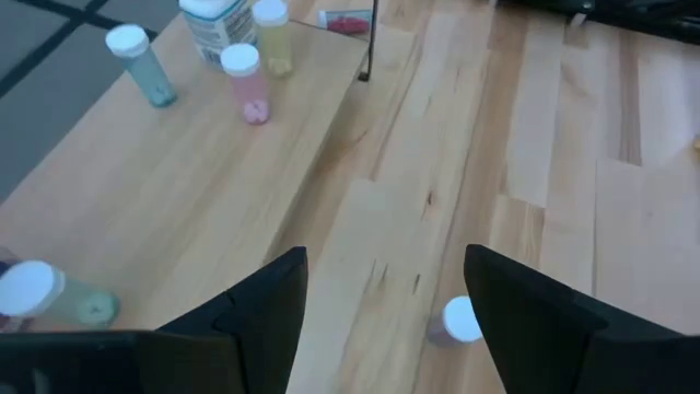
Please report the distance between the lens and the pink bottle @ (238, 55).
Looks like 0.246 meters.
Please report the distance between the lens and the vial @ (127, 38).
Looks like 0.249 meters.
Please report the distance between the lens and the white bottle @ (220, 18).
Looks like 0.278 meters.
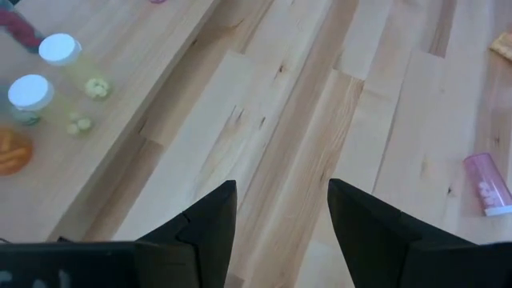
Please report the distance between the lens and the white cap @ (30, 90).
Looks like 0.182 meters.
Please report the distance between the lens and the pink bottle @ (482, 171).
Looks like 0.281 meters.
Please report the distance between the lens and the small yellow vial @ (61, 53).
Looks like 0.195 meters.
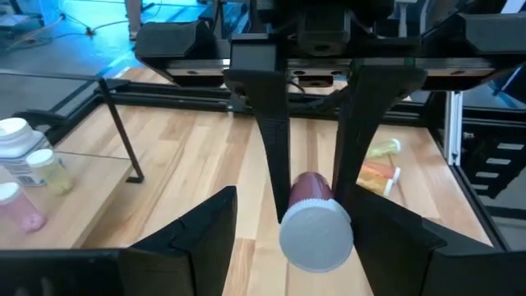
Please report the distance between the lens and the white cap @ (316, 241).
Looks like 0.094 meters.
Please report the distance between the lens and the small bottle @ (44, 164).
Looks like 0.316 meters.
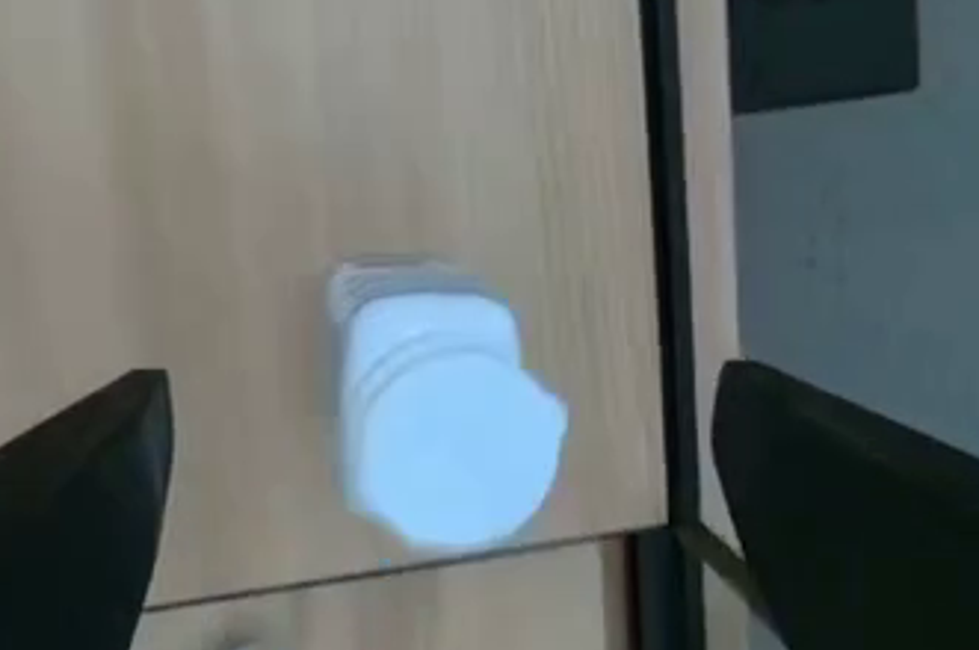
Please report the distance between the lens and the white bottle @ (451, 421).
Looks like 0.183 meters.
